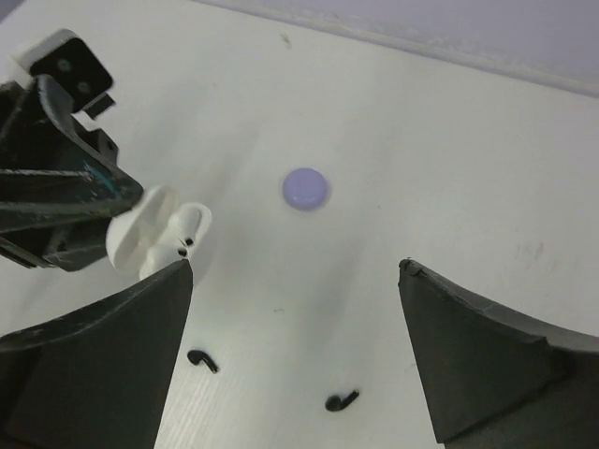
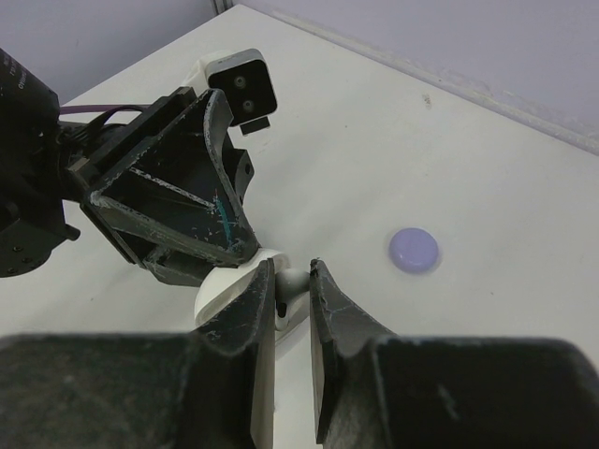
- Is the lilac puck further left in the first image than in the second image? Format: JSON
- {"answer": "yes"}
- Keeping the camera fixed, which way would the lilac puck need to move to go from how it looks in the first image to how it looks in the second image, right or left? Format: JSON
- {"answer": "right"}
